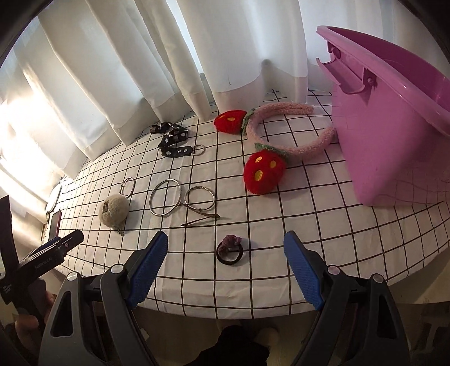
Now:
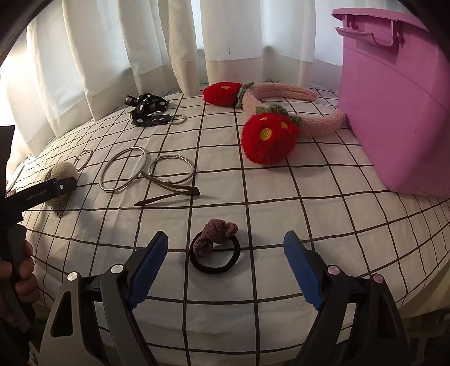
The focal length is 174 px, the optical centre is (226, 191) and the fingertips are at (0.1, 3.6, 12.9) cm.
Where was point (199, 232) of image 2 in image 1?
[220, 242]
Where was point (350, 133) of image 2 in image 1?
[338, 147]
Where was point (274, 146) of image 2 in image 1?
[264, 184]
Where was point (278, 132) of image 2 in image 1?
[267, 172]
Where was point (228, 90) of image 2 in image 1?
[234, 122]
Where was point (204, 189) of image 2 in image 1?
[222, 212]
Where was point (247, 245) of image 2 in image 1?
[248, 248]
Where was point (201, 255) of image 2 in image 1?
[222, 254]
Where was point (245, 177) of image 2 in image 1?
[248, 203]
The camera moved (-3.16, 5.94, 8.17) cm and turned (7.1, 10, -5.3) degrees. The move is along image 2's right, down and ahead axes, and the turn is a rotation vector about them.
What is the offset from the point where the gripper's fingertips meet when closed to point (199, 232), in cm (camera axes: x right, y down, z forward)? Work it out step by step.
Same point in image 1: (220, 242)
Lens distortion: small
Without the rotation = (220, 242) rotated by (-7.1, -10, 5.3) degrees = (182, 266)
Shift in y = 266 - 232 = 34 px
Pixels from centre = 266 - 191 = 75 px
Depth = (focal length × move down - pixels from centre × move ahead) / shift = (174 × 5.94 - 75 × 8.17) / 34 = (1033.56 - 612.75) / 34 = 420.81 / 34 = 12.4 cm
Right of the camera = (x - centre x) × depth / focal length = (199 - 226) × 12.4 / 174 = -1.9 cm
Down from the camera = (y - centre y) × depth / focal length = (232 - 191) × 12.4 / 174 = 2.9 cm
Offset = (right, down, depth) - fingertips = (-1.9, 2.9, 12.4) - (0.1, 3.6, 12.9) = (-2.0, -0.7, -0.5) cm
Is that point where the fingertips would close? maybe
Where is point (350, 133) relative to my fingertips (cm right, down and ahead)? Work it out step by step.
Same point in image 1: (338, 147)
Lens distortion: too large to triangulate
Depth by eye ≈ 19.4 cm
Right of the camera ≈ 18.1 cm
Down from the camera ≈ -8.5 cm
Offset = (right, down, depth) - fingertips = (18.1, -8.5, 19.4) - (0.1, 3.6, 12.9) = (18.0, -12.1, 6.5) cm
Is that point where the fingertips would close? no
